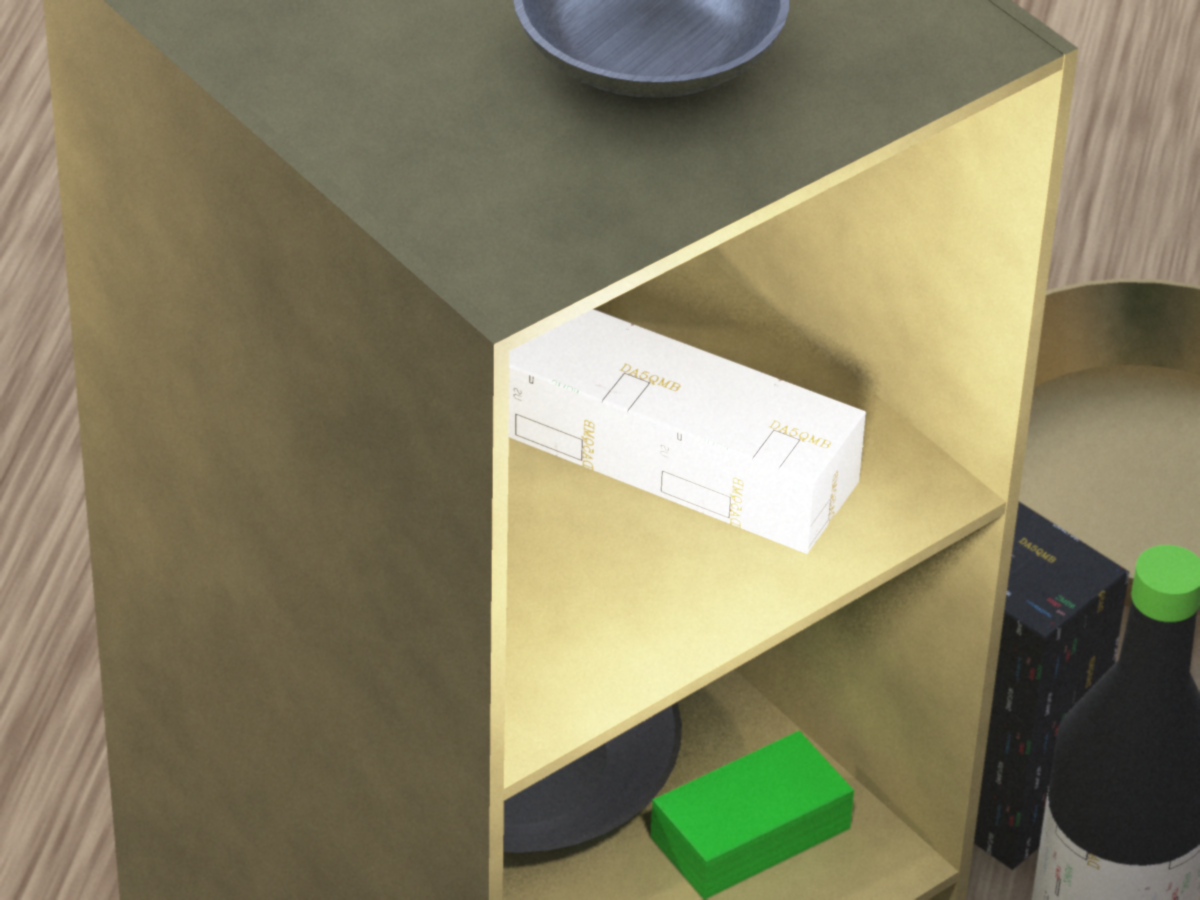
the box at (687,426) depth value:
1.6 metres.
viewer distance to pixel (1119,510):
2.2 metres.
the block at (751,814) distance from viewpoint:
1.7 metres.
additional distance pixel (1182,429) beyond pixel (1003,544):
0.7 metres.
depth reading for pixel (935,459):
1.6 metres.
